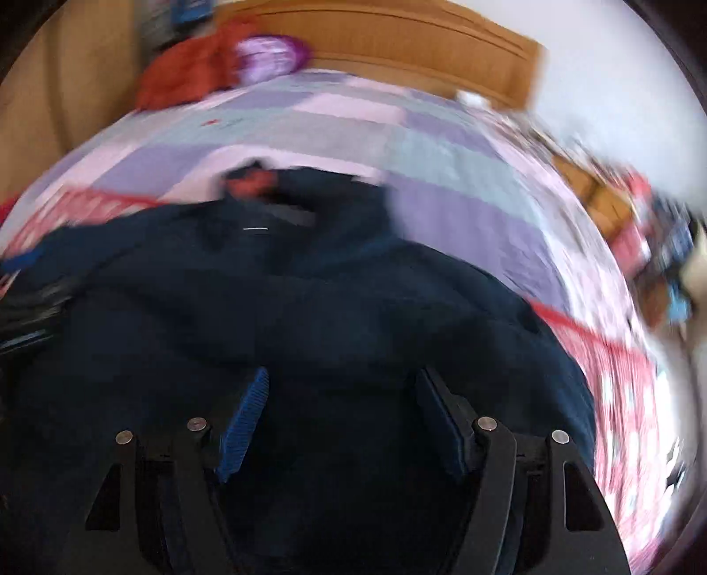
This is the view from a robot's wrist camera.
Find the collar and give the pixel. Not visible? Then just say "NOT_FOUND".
(264, 186)
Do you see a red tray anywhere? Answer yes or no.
No.
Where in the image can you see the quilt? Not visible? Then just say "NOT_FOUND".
(353, 124)
